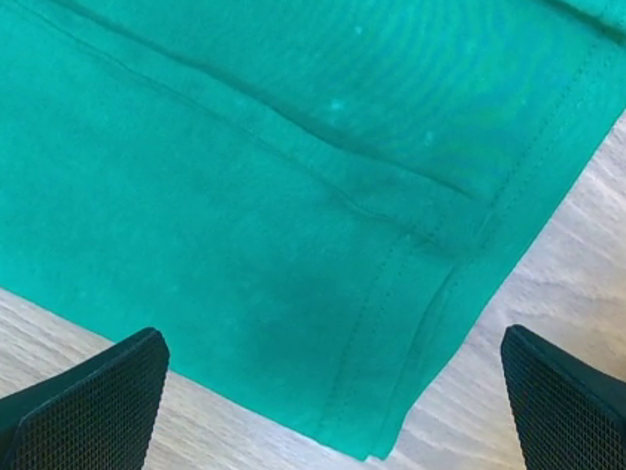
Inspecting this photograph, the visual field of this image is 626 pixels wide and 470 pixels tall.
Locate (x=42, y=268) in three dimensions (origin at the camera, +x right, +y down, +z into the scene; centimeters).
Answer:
(-9.0, 1.1, 20.2)

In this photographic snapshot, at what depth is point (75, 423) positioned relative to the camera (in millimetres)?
104

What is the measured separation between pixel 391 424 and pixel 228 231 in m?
0.09

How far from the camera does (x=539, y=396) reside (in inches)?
4.63

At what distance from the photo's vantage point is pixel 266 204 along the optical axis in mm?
197

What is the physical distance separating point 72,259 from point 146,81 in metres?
0.06

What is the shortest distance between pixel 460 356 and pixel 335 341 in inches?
1.91

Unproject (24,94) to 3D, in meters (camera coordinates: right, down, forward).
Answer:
(-0.090, -0.044, 0.191)

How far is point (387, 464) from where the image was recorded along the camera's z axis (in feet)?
0.74

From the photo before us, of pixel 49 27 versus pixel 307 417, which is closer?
pixel 49 27

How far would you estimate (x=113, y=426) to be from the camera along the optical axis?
0.12 meters

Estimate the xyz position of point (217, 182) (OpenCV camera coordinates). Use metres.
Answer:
(-0.031, -0.017, 0.195)

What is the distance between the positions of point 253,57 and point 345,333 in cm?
9.6

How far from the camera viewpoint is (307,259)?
0.20m

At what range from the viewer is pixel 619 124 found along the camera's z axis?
0.631 ft

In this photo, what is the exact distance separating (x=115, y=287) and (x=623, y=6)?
0.18 meters

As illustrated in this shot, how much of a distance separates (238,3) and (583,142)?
11.9 cm

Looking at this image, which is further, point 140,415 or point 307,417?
point 307,417

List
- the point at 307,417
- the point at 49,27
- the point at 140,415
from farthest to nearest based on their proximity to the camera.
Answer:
the point at 307,417 → the point at 49,27 → the point at 140,415

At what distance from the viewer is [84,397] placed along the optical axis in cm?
10.7

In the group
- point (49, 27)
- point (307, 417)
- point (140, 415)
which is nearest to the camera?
point (140, 415)

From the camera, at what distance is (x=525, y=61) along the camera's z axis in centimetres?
18.5
